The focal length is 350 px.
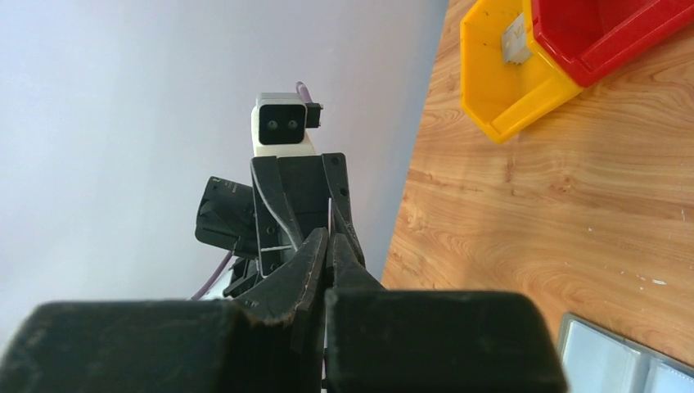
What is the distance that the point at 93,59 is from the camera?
0.67 metres

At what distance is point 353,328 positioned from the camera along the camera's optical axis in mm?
32

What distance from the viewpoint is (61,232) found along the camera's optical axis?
0.69m

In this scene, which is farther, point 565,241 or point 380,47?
point 380,47

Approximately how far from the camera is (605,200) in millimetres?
311

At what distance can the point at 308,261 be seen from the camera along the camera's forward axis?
0.11 meters

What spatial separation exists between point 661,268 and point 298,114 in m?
0.31

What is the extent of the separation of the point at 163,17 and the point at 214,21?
0.310ft

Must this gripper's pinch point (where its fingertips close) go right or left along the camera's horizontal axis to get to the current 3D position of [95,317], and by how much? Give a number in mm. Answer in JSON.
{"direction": "left", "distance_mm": 17}

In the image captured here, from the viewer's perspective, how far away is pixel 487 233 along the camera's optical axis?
459mm

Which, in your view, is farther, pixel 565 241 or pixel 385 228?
pixel 385 228

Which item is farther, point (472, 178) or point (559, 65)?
point (472, 178)

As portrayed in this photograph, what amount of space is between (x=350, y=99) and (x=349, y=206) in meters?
0.54

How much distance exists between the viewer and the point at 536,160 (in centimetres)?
40.2

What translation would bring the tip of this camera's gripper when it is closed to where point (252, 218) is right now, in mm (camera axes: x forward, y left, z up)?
(215, 88, -7)

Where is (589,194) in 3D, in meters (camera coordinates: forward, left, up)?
(0.328, -0.232, 0.000)

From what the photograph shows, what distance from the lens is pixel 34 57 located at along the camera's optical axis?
64.4 centimetres

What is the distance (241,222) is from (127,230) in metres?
0.49

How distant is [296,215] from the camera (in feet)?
0.94

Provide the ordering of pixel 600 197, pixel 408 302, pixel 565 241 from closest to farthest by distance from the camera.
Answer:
pixel 408 302 → pixel 600 197 → pixel 565 241

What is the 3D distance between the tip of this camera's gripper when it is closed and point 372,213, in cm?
66.4

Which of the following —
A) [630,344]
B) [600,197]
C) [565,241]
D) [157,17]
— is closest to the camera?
[630,344]

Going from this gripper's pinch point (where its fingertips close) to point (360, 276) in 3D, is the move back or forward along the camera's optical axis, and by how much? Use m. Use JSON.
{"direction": "back", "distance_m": 0.056}

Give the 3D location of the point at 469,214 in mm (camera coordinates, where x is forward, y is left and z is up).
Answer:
(509, -183, -28)

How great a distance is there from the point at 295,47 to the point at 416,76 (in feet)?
0.90

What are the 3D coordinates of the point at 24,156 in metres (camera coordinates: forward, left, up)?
(0.663, 0.607, 0.072)

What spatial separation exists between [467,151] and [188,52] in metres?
0.57
